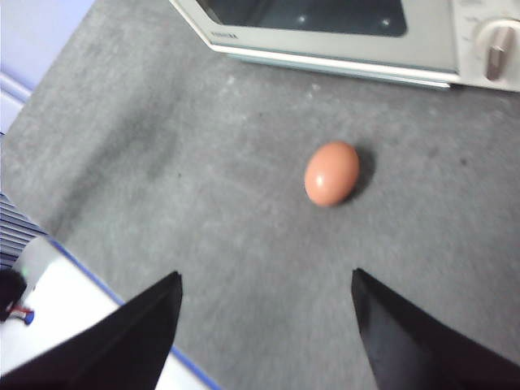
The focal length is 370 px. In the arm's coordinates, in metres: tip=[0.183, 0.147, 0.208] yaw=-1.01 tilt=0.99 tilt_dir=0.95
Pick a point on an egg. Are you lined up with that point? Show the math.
Egg: pixel (332, 172)
Where the gripper would land, going straight down: (395, 347)
Error right in the image: about -0.019 m
Error up in the image: about 0.131 m
Image right, in the arm's axes = (cos(yaw), sin(yaw)) = (cos(-1.01), sin(-1.01)) = (0.532, -0.847)
Image up, in the arm's axes = (-sin(yaw), cos(yaw)) = (0.847, 0.532)
Move = error right * image right + error up * image up = -0.019 * (0.532, -0.847) + 0.131 * (0.847, 0.532) = (0.101, 0.086) m
New position = tip + move = (0.183, 0.147) + (0.101, 0.086) = (0.284, 0.233) m
Distance to move = sqrt(0.101^2 + 0.086^2) = 0.133 m
Lined up (within 0.02 m)? 0.133 >= 0.02, so no
